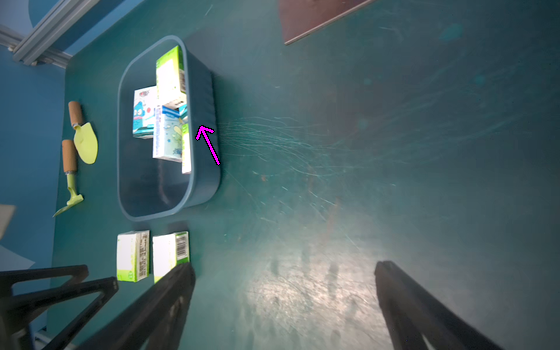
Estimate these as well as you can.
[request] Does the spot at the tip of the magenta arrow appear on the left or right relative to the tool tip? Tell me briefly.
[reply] Left!
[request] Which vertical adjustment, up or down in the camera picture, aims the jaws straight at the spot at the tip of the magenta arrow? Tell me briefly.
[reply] Up.
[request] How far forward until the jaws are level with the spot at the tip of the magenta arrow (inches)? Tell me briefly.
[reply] Estimated 7.9 inches.
